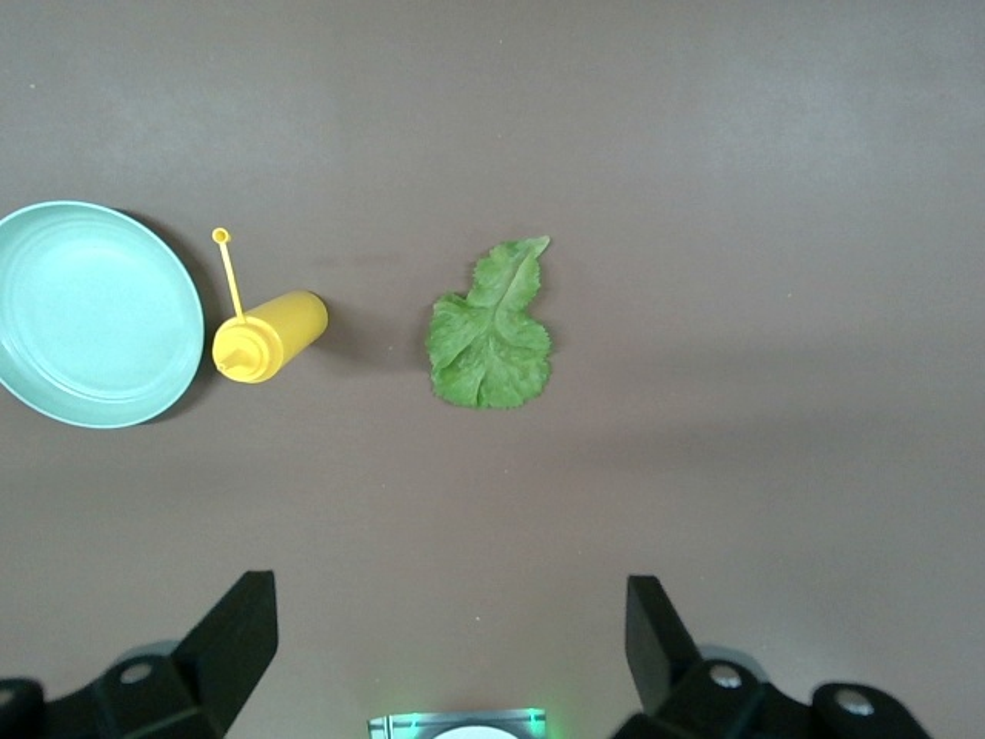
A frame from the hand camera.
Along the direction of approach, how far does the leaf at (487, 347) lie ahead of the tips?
38.7 cm.
